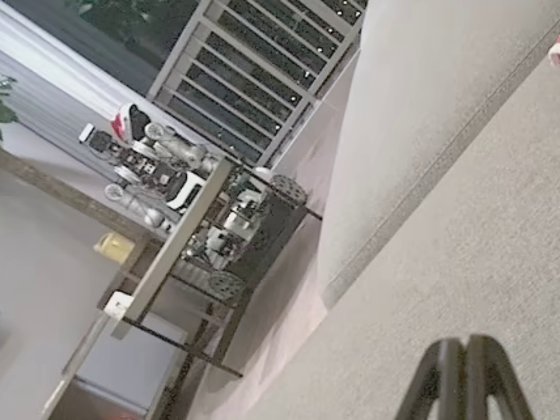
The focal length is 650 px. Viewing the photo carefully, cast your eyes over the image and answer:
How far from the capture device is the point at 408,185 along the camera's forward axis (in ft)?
2.231

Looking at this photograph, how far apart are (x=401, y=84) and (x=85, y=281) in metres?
2.807

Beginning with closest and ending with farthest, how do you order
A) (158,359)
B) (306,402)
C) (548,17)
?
(306,402), (548,17), (158,359)

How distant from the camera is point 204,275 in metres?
2.959

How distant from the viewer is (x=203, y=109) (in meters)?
3.975

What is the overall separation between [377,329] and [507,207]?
4.83 inches

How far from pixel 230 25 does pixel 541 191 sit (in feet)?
11.705

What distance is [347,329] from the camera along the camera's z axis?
0.457 meters

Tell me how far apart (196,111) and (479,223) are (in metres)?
3.728

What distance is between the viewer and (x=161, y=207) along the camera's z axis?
3.050 metres

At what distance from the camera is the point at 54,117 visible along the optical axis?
3.968 meters

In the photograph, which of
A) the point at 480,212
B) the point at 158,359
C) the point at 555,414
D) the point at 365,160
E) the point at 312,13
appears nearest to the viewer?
the point at 555,414

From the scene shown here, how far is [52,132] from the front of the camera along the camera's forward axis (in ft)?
12.974

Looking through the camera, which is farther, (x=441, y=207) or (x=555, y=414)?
(x=441, y=207)

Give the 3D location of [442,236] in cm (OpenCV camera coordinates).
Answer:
(9.7, 1.6, 38.3)

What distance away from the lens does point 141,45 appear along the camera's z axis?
13.082ft

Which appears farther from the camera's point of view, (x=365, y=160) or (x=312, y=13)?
(x=312, y=13)

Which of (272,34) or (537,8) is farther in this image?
(272,34)

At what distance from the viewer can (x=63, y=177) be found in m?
3.709

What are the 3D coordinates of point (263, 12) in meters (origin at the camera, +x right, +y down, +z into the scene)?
(-0.068, -1.046, 3.629)

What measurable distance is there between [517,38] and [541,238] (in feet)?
1.204

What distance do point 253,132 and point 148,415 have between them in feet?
6.001

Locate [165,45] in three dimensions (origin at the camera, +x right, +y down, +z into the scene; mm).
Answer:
(-603, -912, 3933)
